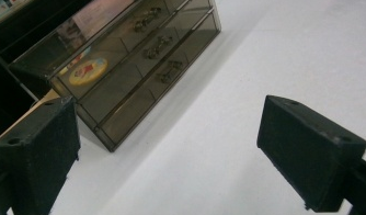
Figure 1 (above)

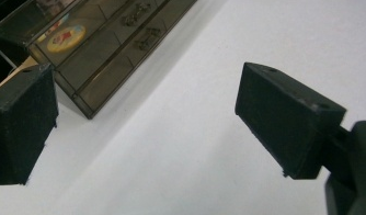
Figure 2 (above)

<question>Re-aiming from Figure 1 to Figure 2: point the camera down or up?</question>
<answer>Down</answer>
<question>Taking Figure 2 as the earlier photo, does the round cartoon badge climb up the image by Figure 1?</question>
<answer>No</answer>
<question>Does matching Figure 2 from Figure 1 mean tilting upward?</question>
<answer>No</answer>
